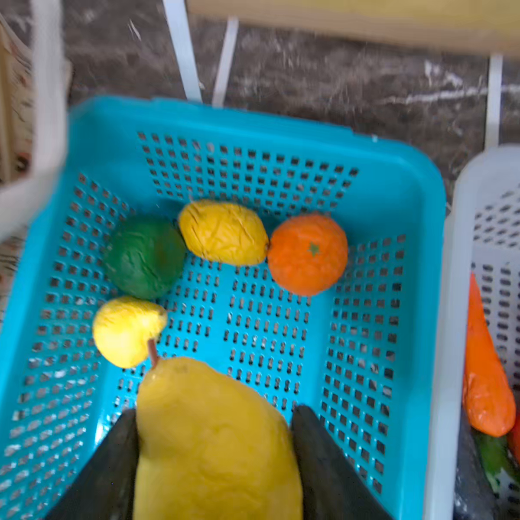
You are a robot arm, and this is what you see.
- In pixel coordinates where y counts downward from the top row, which of the yellow pear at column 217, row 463 or the orange fruit at column 310, row 246 has the larger y value?
= the yellow pear
- If the two objects switched spots, which would shift right in the camera's view, the orange fruit at column 310, row 246 or the yellow pear?
= the yellow pear
- To tow the orange fruit at column 310, row 246 over to the yellow pear, which way should the robot drag it, right or left?
= left
- Would the orange fruit at column 310, row 246 have a smaller row number than the yellow pear in an image array where row 0 is the top?
= yes
- First claim: the yellow pear is nearer the camera than the yellow fruit at column 223, row 230. Second claim: the yellow fruit at column 223, row 230 is nearer the camera than the yellow pear. Which is true, the first claim or the second claim?
= the first claim
